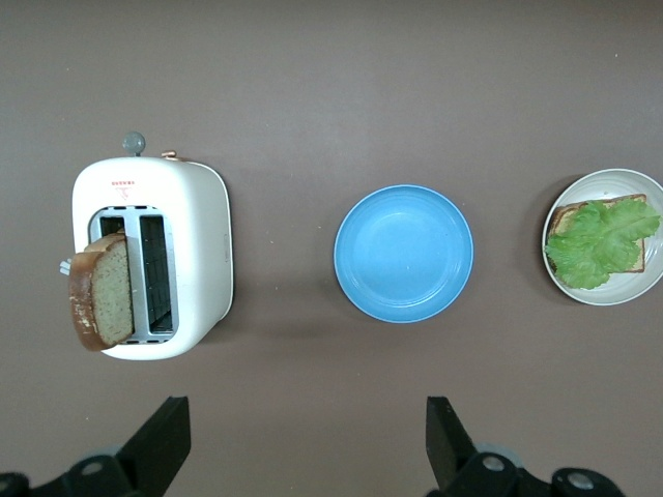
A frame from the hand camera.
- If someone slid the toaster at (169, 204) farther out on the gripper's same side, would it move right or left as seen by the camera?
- Left.
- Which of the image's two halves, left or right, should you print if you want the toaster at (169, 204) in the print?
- Left.
